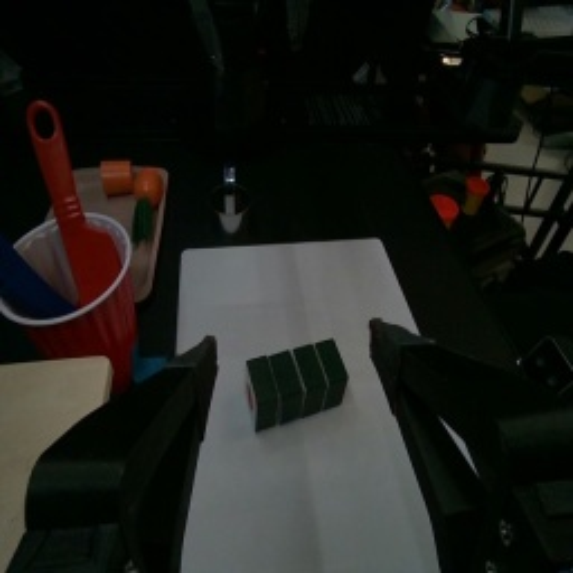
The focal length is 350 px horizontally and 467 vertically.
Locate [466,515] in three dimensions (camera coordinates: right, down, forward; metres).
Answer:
(0.052, 0.049, 0.101)

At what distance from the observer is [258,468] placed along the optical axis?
30.0 centimetres

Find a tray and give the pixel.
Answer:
(95, 200)

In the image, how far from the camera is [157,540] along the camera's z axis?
0.098m

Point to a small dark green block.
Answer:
(298,383)

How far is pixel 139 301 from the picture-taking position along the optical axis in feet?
1.285

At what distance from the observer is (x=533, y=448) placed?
72 mm

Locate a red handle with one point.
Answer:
[59, 168]

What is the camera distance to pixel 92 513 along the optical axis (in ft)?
0.224

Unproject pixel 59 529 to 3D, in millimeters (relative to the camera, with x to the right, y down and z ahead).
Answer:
(-45, 35, 68)

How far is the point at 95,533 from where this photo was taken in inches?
2.69

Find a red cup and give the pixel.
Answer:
[68, 280]

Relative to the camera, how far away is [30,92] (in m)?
0.609

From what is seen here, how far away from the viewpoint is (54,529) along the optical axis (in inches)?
2.69
